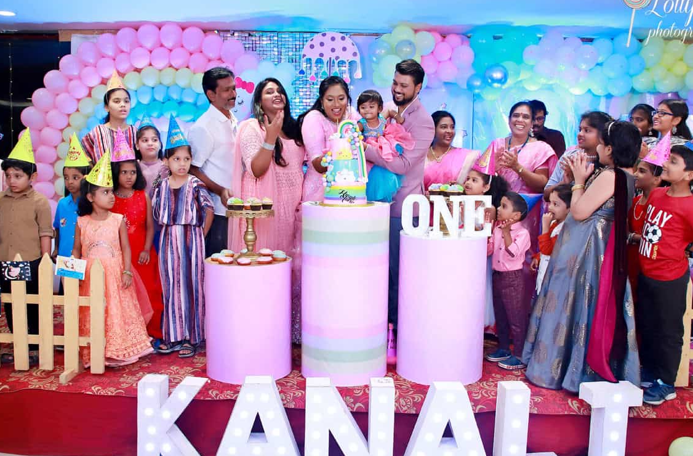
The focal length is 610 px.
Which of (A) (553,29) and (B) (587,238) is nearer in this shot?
(B) (587,238)

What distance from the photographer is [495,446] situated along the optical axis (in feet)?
8.93

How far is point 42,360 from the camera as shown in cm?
309

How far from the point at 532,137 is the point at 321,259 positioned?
2.37 metres

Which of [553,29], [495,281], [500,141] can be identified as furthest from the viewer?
[553,29]

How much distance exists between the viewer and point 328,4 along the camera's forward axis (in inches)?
211

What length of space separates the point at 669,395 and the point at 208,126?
289 centimetres

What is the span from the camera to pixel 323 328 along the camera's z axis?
2.92 meters

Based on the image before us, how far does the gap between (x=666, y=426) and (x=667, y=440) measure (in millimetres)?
75

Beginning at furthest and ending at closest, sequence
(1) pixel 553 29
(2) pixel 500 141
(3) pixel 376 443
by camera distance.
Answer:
(1) pixel 553 29, (2) pixel 500 141, (3) pixel 376 443

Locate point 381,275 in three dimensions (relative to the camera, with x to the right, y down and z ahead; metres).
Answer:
(0.17, 0.23, 2.94)

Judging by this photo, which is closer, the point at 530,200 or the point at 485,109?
the point at 530,200

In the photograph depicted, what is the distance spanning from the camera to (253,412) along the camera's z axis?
2589mm

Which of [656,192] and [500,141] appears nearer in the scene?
[656,192]

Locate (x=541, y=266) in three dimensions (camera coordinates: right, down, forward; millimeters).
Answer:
(1137, 225, 3605)

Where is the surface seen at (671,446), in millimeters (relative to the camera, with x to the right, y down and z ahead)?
(1481, 996, 2829)

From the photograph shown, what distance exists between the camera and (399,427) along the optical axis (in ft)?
9.33

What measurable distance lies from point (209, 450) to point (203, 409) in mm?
199

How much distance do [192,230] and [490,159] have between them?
1.75 meters

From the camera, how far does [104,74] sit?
5.85 metres

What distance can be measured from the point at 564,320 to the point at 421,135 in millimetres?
1227

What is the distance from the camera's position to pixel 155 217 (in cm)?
347

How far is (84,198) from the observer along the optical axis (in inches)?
129
